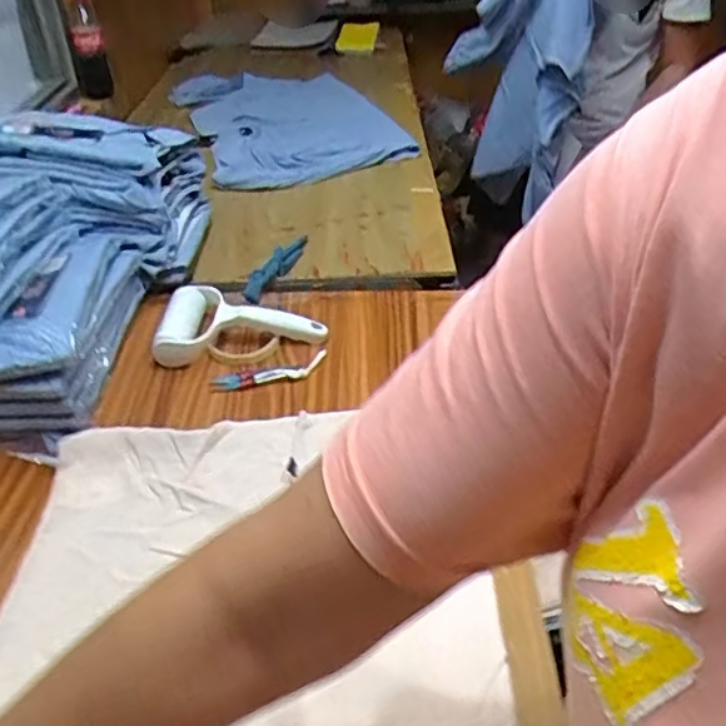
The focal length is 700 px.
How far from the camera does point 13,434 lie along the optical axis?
70.3 cm

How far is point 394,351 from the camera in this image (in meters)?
0.83

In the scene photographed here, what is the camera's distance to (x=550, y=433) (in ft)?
0.78

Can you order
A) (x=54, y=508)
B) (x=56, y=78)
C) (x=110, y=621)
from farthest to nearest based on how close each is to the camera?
(x=56, y=78), (x=54, y=508), (x=110, y=621)

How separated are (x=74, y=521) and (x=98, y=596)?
88 millimetres

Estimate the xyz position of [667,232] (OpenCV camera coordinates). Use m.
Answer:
(0.088, -0.038, 0.202)

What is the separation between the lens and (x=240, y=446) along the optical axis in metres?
0.69

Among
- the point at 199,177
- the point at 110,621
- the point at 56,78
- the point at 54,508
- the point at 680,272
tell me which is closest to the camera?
the point at 680,272

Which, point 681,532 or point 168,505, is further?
point 168,505

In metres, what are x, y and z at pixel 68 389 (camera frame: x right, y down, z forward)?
(-0.284, 0.026, 0.671)

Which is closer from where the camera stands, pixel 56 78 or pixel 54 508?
pixel 54 508

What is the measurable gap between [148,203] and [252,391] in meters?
0.29

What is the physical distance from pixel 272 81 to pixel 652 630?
166.6 centimetres

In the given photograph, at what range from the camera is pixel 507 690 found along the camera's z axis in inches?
19.21

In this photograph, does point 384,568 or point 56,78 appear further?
point 56,78

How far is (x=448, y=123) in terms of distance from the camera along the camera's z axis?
2093mm

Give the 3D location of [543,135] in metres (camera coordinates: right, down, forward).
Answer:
(0.336, -0.422, 1.295)

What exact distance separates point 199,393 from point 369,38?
1556 millimetres

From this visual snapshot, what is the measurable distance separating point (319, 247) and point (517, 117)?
65.6 cm

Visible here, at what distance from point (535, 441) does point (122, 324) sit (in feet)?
2.19

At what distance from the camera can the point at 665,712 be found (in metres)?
0.21

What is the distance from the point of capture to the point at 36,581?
57.5 centimetres

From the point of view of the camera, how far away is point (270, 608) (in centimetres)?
28.0
